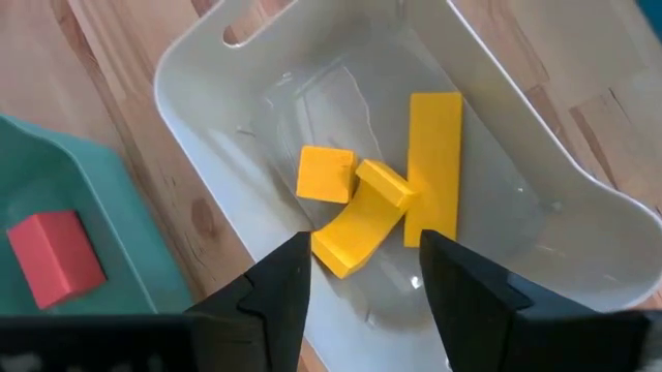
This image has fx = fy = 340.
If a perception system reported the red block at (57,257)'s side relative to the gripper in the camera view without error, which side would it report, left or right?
left
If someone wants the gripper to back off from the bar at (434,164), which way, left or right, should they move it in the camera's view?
left
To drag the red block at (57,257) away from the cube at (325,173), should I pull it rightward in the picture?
no
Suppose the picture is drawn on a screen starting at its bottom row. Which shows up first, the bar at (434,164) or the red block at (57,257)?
the red block
